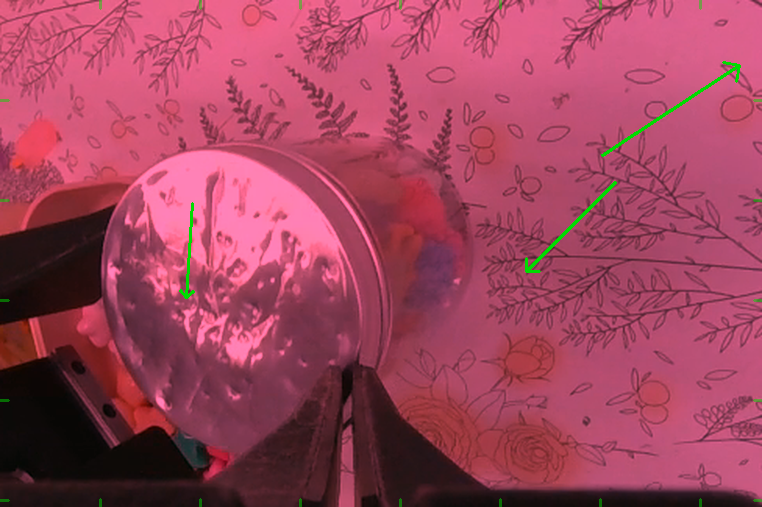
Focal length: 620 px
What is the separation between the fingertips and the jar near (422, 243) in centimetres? 5.9 cm
